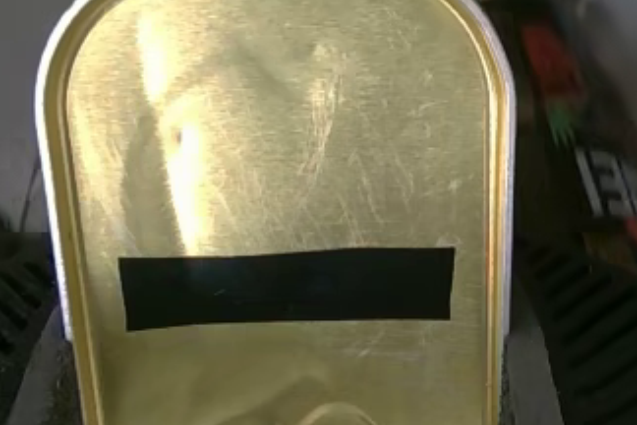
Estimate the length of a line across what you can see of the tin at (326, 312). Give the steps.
Physical size ≈ 5.3 cm
Opposite edges: (63, 312), (506, 312)
Size in the image = 506 − 63 = 443 px
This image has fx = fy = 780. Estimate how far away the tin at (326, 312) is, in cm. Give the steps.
Depth = focal length × physical size / size in the image = 780 × 5.3 / 443 = 9.3 cm
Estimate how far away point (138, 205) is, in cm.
9.1
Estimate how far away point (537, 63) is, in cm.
23.1
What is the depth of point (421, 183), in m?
0.092
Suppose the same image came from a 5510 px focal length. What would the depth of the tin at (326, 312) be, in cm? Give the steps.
Depth = focal length × physical size / size in the image = 5510 × 5.3 / 443 = 65.9 cm
